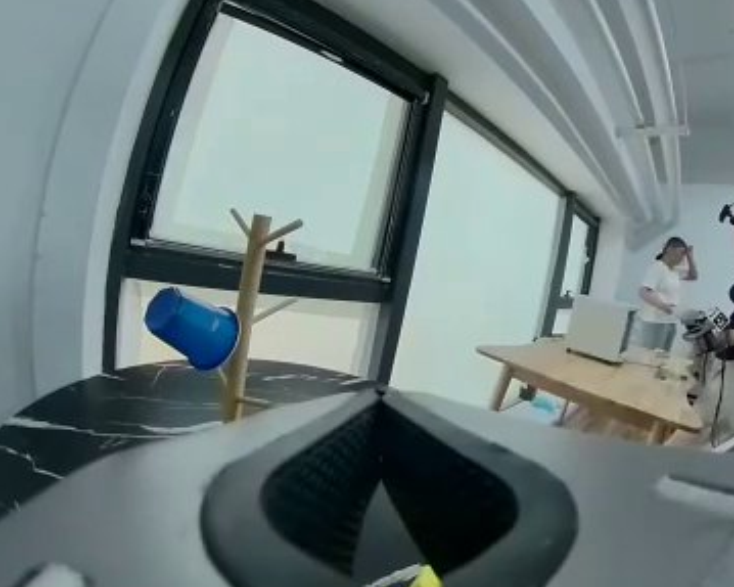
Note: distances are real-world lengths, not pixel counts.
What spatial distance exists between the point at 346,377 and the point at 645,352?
1.72 meters

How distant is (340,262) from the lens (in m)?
1.14

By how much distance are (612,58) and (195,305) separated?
1592 millimetres

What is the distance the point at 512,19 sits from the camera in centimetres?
83.2

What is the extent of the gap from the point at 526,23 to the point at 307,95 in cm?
91.0

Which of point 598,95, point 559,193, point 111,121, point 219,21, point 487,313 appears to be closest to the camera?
point 111,121

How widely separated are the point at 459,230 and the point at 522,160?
69.3cm

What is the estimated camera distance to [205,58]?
672 millimetres

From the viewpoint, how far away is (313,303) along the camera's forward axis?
108.0cm

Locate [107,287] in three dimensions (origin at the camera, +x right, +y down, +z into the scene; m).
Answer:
(-0.621, 0.007, 0.626)

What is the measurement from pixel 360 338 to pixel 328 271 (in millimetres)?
345

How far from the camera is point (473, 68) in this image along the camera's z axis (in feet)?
3.04

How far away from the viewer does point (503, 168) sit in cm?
156.9

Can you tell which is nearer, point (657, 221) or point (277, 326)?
point (277, 326)

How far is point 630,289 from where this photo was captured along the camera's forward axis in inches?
119.65

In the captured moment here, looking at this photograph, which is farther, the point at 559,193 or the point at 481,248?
the point at 559,193

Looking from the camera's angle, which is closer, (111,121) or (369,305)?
(111,121)

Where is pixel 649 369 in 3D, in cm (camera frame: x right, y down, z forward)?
(125.6, 39.4, 110.1)

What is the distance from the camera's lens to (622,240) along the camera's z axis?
8.402 feet

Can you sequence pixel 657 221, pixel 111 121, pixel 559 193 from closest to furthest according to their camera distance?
pixel 111 121 → pixel 559 193 → pixel 657 221

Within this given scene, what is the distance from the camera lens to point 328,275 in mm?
1030

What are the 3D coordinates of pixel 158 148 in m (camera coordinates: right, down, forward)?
(-0.524, -0.340, 0.630)

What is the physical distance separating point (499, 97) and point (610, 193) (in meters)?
1.63
